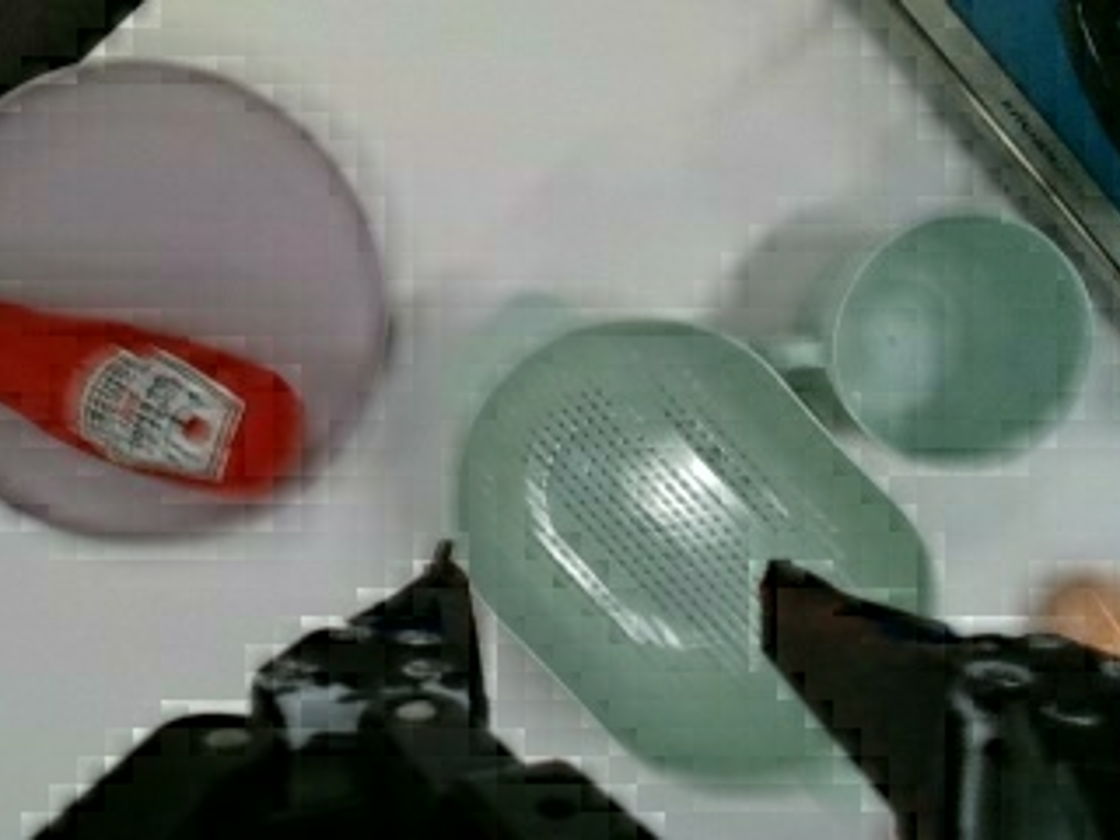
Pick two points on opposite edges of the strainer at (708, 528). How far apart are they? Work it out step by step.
Actual size: about 18.3 cm
Opposite edges: (558, 674), (817, 424)
Size in the image = sqrt((817 - 558)^2 + (674 - 424)^2) = 360 px
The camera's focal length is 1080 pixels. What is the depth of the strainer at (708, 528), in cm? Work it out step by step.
Distance from the camera = focal length * actual size / size in the image = 1080 * 18.3 / 360 = 54.9 cm
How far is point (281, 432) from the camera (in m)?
0.520
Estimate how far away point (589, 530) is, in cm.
56.0
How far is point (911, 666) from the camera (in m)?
0.134
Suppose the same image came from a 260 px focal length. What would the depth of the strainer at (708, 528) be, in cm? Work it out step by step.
Distance from the camera = focal length * actual size / size in the image = 260 * 18.3 / 360 = 13.2 cm
